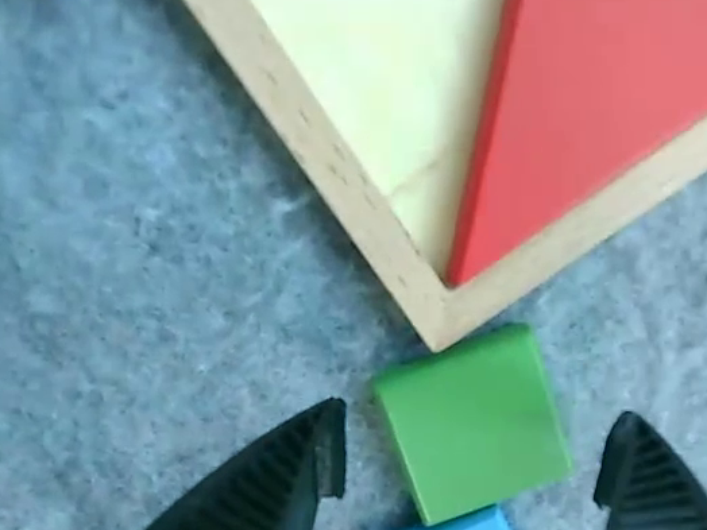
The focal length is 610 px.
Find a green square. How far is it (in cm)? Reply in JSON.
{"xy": [470, 410], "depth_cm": 12.5}
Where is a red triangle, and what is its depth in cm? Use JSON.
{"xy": [607, 66], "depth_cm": 10.8}
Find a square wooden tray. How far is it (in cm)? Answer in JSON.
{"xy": [364, 73], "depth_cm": 11.3}
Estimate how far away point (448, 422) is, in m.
0.126
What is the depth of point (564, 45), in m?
0.107
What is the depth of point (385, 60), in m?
0.113
